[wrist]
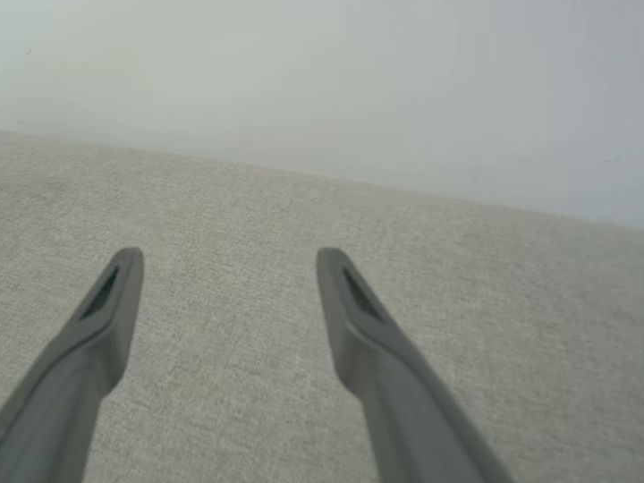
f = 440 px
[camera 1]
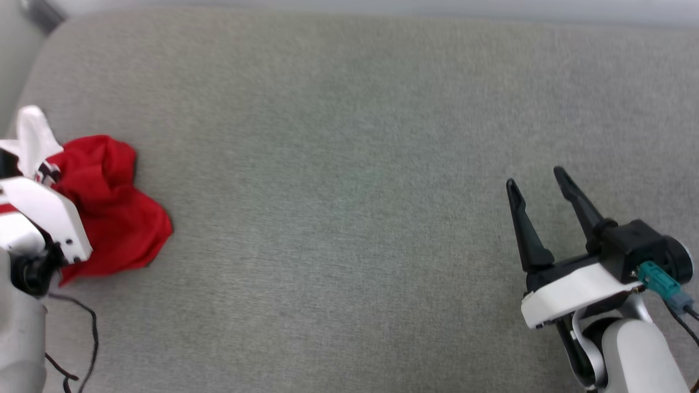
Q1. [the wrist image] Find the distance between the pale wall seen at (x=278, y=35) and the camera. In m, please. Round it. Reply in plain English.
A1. I'd estimate 0.46 metres.

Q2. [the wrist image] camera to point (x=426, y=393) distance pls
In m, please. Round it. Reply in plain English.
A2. 0.07 metres from the camera.

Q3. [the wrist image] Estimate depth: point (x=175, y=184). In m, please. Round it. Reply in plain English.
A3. 0.33 metres from the camera.

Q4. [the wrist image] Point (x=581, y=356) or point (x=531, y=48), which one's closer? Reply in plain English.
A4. Point (x=581, y=356) is closer to the camera.

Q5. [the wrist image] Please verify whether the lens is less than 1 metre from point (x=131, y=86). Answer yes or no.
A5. yes

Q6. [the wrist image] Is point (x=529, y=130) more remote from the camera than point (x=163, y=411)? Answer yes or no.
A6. yes

